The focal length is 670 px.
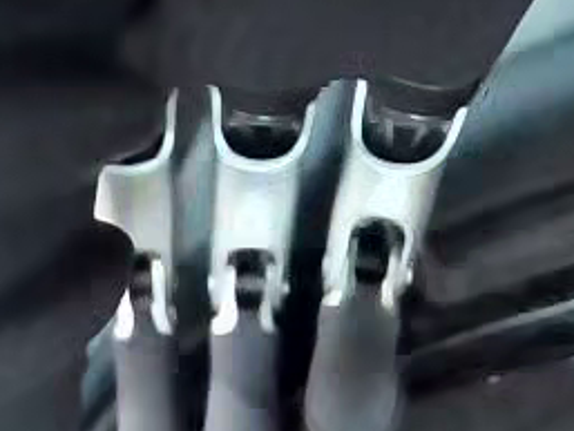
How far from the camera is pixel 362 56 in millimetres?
79

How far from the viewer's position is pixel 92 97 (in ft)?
0.174

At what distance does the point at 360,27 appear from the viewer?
7.5cm

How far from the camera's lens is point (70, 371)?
0.064 m

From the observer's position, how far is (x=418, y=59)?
0.261 feet

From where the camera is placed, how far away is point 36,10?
1.81 inches

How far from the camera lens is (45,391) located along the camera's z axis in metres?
0.061

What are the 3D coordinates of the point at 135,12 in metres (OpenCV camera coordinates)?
(-0.012, -0.015, 0.056)

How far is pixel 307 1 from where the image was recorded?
71mm

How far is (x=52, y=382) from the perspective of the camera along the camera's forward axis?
62 millimetres
